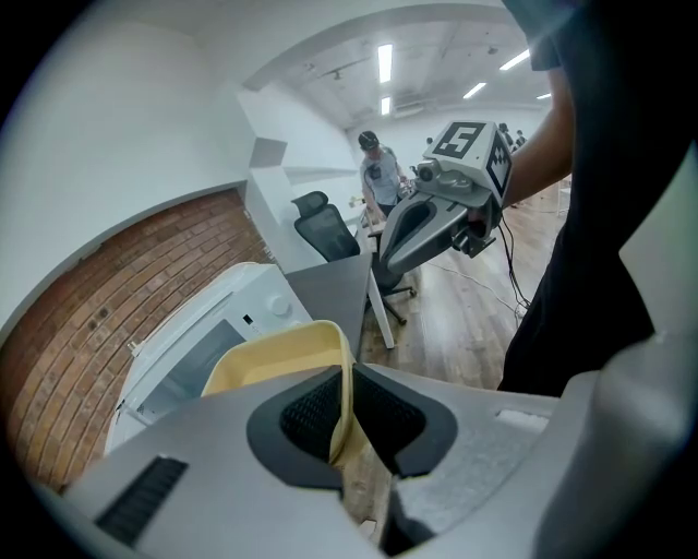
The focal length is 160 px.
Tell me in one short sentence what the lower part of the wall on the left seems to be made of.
It seems to be made of reddish-brown bricks.

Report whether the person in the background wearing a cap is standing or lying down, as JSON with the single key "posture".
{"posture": "standing"}

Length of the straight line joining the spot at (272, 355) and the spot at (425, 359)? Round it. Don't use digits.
one hundred nine centimetres

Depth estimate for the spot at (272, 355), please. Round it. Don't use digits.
sixteen centimetres

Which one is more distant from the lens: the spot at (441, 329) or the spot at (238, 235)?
the spot at (441, 329)

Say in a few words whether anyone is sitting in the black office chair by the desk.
No, it's empty.

